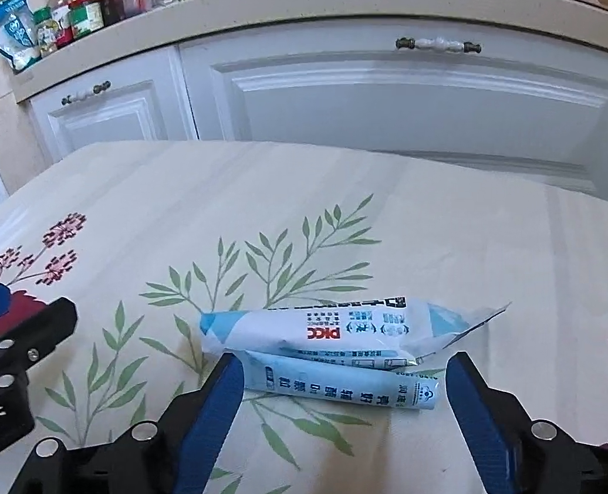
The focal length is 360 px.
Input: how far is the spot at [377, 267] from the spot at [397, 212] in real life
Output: That's roughly 5.9 cm.
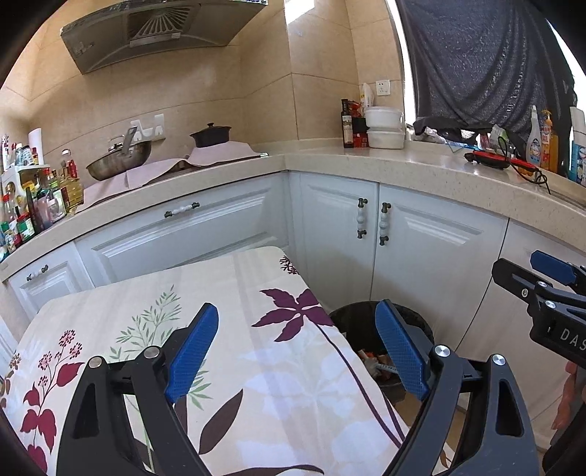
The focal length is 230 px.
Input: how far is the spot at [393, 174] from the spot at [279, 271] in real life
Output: That's roughly 33.1 cm.
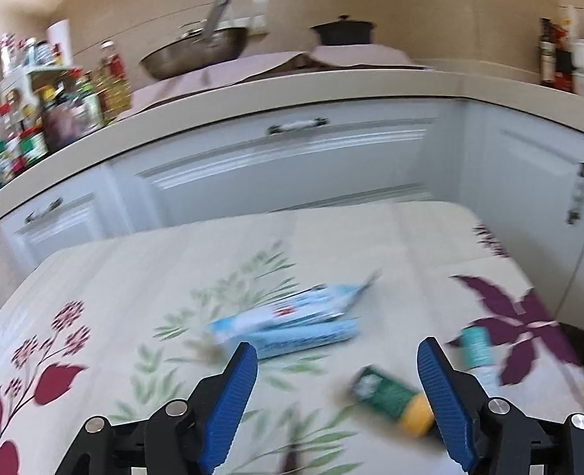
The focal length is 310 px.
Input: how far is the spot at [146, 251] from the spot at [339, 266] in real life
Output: That's roughly 26.9 cm.
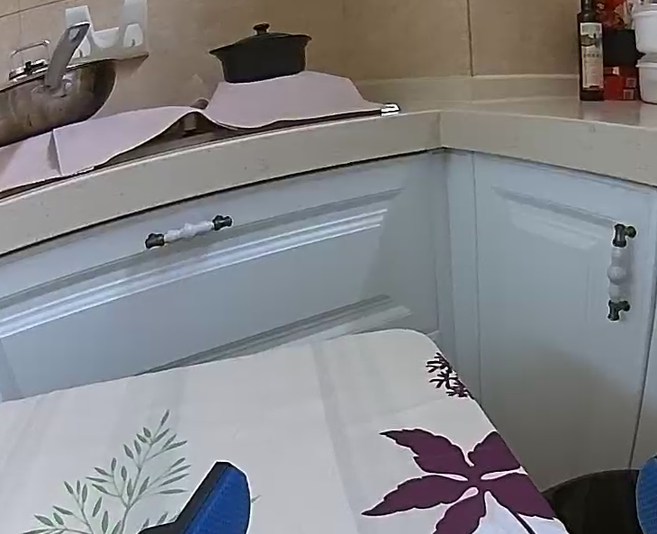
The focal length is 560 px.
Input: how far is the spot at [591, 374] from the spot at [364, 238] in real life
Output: That's roughly 38.6 cm.
